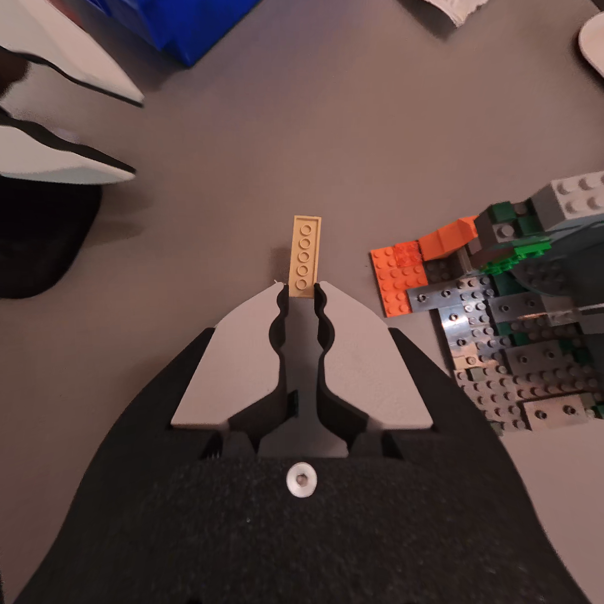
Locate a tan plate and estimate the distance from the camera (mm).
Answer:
(304, 256), 144 mm

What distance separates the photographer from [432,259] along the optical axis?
0.170m

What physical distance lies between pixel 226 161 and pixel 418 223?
15.7cm

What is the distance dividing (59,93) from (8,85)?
95 millimetres

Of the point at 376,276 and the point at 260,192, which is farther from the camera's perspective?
the point at 260,192

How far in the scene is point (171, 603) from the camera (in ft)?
0.119

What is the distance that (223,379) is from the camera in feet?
0.244

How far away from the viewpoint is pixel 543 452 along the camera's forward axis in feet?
0.496

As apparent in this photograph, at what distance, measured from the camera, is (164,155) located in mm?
208

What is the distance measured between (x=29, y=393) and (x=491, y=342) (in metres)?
0.317

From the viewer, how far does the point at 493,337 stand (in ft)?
0.537

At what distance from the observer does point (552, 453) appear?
15.1 centimetres

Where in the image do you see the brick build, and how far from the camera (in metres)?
(490, 310), 0.163 metres

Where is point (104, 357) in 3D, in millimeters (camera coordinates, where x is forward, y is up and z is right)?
(181, -40, -141)

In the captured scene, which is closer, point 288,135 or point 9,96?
point 288,135

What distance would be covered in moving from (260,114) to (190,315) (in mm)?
172

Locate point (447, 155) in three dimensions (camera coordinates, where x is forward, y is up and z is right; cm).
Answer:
(19.1, 11.0, 11.0)

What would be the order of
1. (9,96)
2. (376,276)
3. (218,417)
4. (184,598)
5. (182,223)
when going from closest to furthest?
(184,598)
(218,417)
(376,276)
(182,223)
(9,96)

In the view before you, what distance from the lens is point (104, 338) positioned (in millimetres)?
184

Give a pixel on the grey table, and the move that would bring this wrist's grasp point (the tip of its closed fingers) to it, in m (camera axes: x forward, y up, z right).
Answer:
(228, 163), offset (0.059, 0.102, -0.059)
